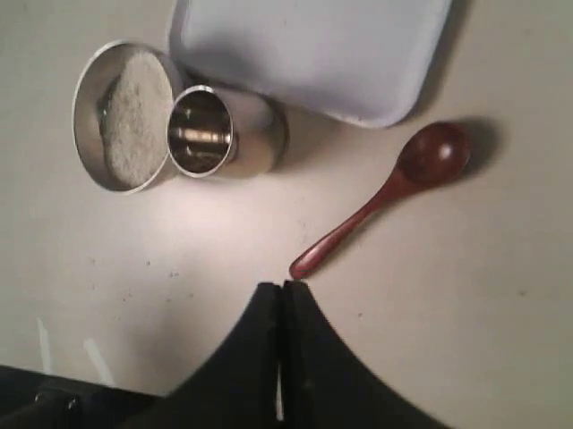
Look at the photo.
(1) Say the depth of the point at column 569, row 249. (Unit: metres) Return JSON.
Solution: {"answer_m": 0.263}
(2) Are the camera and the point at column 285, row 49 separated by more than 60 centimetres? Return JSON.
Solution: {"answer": false}
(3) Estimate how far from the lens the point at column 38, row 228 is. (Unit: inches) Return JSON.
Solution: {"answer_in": 23.5}
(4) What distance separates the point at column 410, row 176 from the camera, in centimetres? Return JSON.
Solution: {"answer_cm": 29.7}
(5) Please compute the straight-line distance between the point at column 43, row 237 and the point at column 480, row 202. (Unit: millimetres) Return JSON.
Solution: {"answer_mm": 543}
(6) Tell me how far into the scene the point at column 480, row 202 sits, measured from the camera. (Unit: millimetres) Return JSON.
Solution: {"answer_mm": 289}
